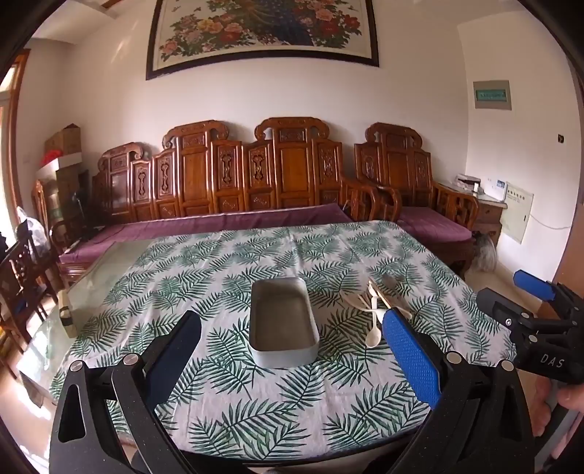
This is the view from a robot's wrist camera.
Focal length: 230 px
The leaf-print tablecloth at x=256, y=408 sits 0.3 meters from the camera.
The empty grey rectangular tin at x=283, y=321 is at a depth of 0.5 meters.
The estimated distance from the leaf-print tablecloth at x=256, y=408 to the empty grey rectangular tin at x=283, y=321 is 0.2 meters.
The camera is separated from pixel x=127, y=238 by 1.2 meters.
Pixel x=127, y=238 and pixel x=173, y=165 sit about 0.6 meters from each other.
Seen from the camera, pixel x=231, y=153 lies at a depth of 1.4 meters.
The depth at pixel x=281, y=424 is 0.3 meters.
